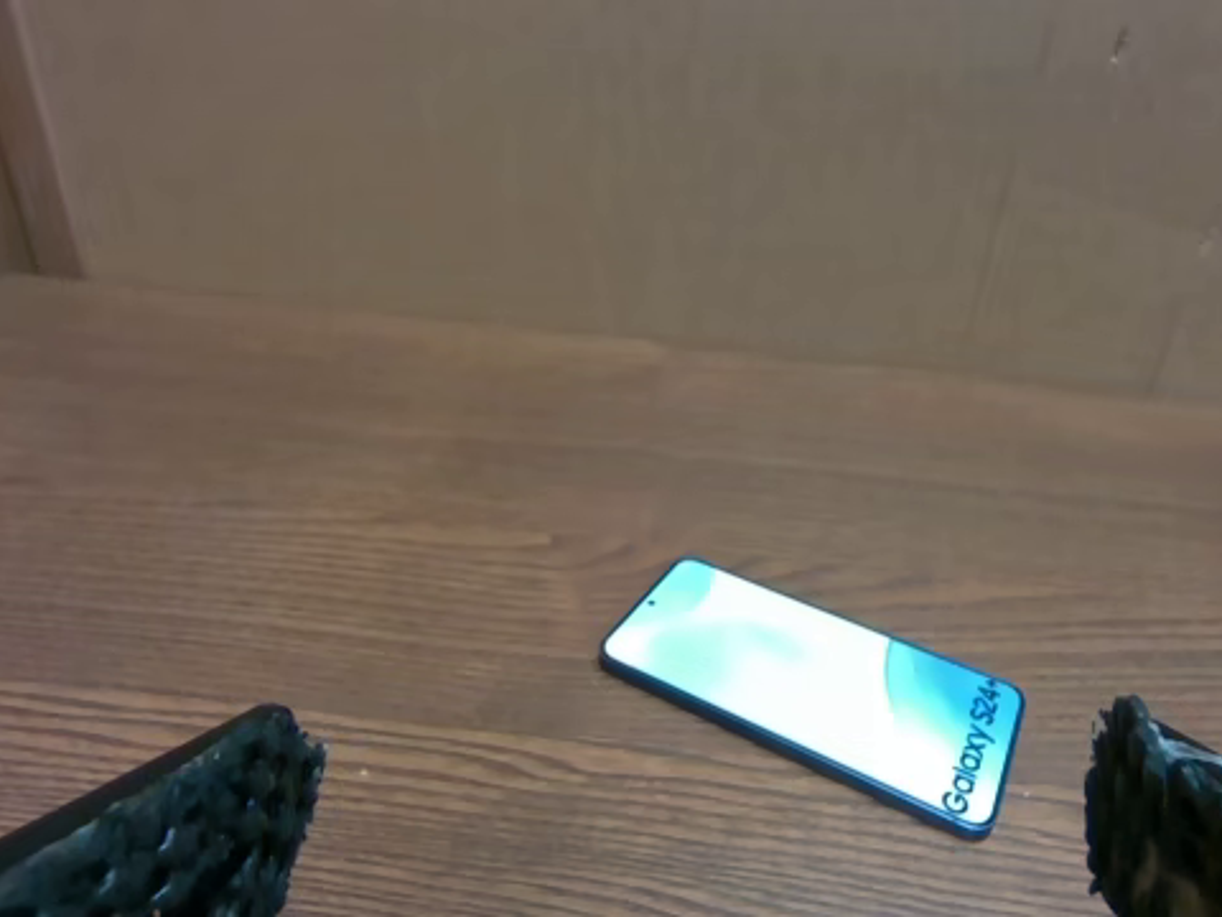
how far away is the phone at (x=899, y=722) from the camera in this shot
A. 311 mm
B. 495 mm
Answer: A
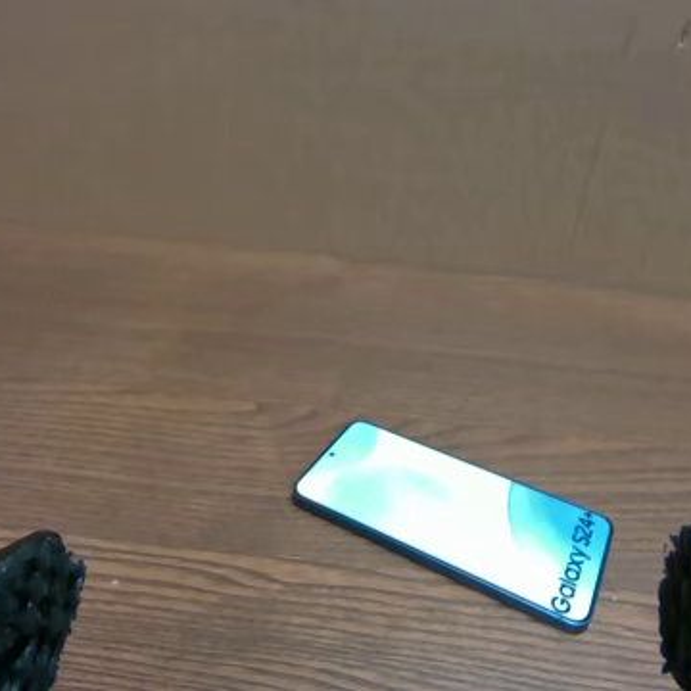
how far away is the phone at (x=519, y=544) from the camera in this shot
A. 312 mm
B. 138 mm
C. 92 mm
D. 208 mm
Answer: A
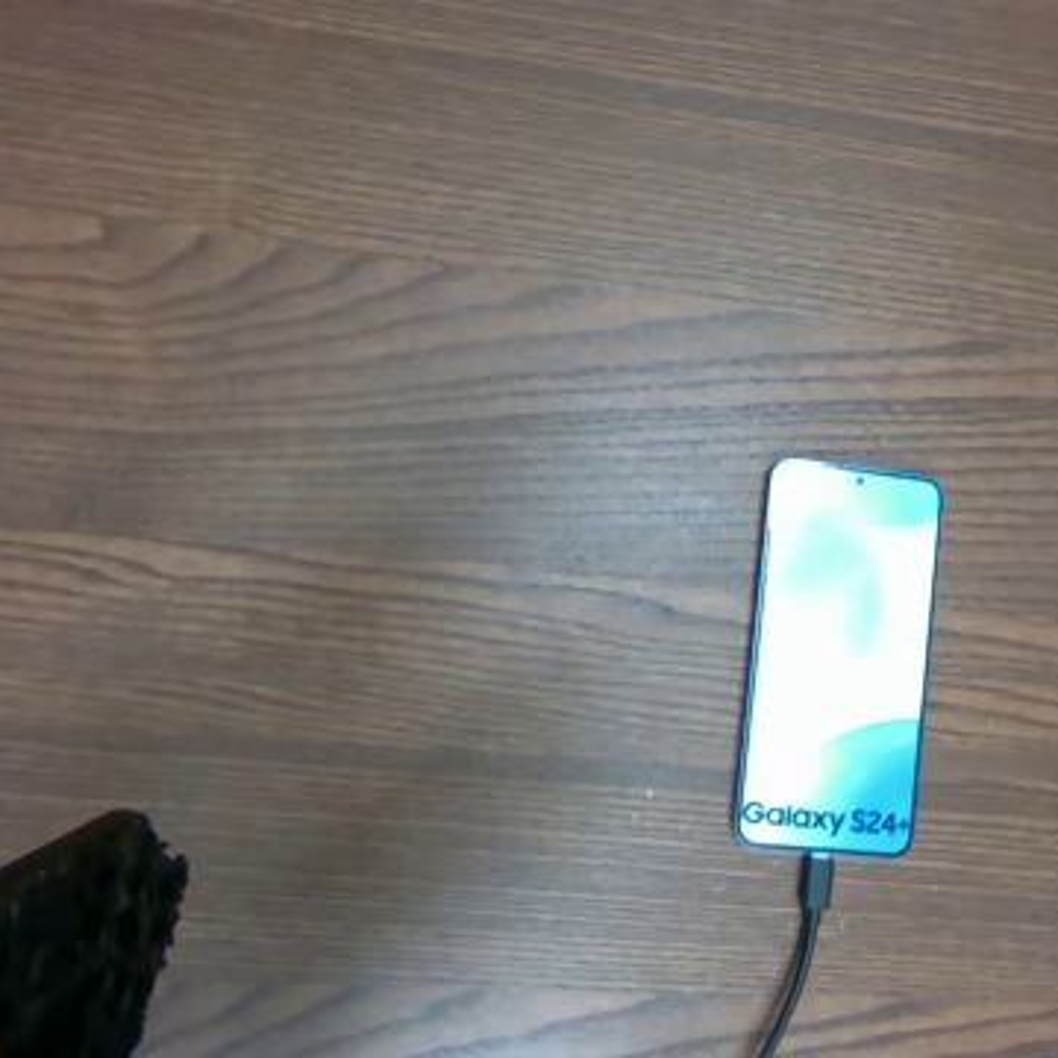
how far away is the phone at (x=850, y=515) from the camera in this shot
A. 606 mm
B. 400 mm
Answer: B
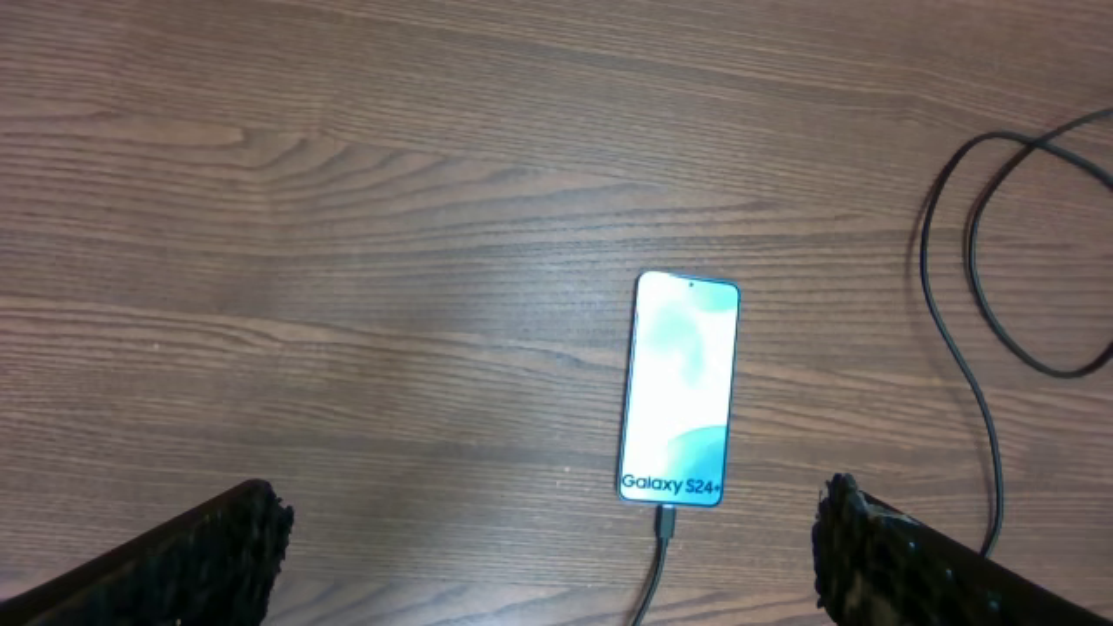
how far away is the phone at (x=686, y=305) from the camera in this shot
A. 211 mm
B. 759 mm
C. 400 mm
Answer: C
